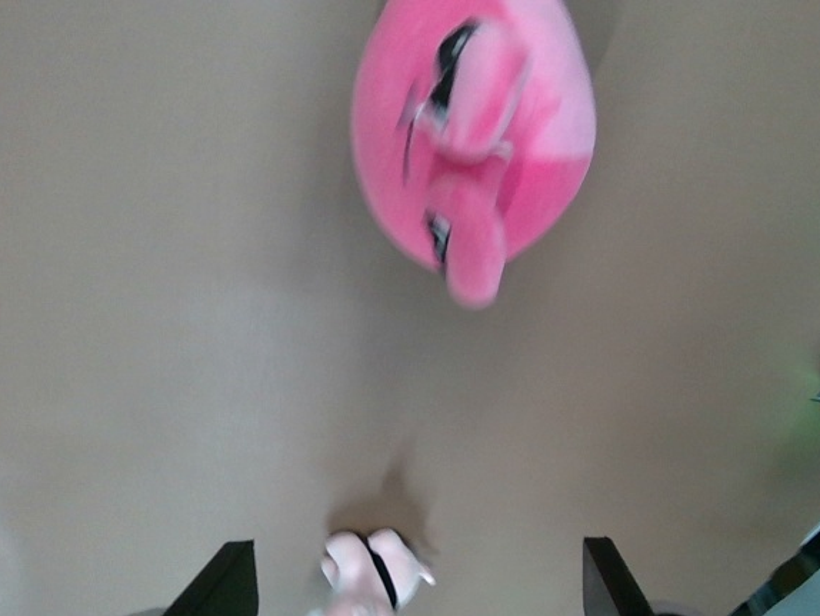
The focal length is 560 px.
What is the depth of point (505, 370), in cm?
56.6
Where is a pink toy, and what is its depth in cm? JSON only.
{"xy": [473, 107], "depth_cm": 23.8}
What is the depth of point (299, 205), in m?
0.434
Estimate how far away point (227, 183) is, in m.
0.416
